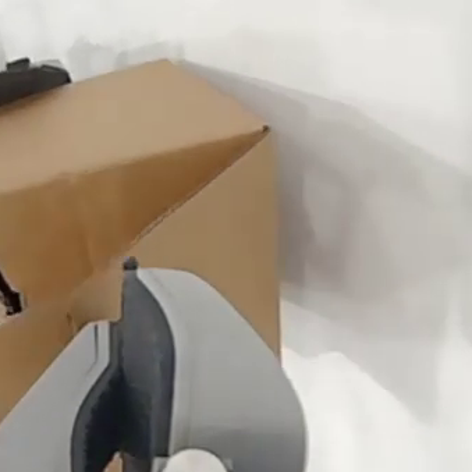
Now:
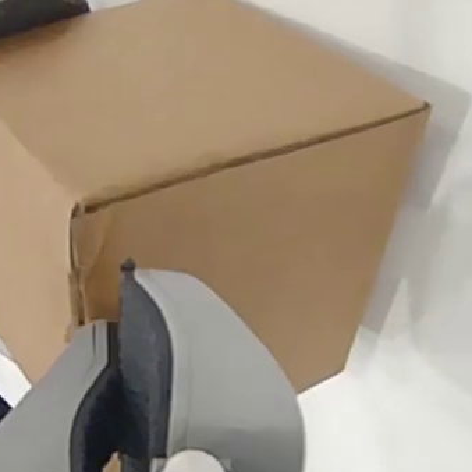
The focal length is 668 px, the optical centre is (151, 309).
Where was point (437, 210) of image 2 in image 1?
[334, 211]
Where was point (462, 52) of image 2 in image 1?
[328, 87]
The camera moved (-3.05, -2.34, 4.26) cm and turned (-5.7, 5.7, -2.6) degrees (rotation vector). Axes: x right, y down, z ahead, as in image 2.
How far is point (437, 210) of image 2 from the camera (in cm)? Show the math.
Same point in image 1: (334, 211)
Lens distortion: too large to triangulate
Depth ≈ 15.4 cm
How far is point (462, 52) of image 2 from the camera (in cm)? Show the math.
Same point in image 1: (328, 87)
Lens distortion: too large to triangulate
Depth ≈ 13.4 cm
